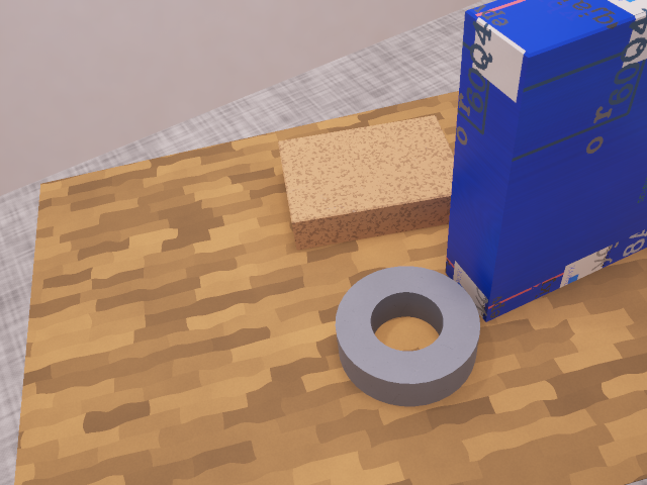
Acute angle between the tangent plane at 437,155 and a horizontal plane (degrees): 0
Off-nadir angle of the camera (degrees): 43
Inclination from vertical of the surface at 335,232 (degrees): 0
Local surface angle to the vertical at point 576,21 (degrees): 90
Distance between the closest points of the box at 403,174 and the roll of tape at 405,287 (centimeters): 3.8
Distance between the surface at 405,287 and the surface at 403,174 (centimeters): 7.5
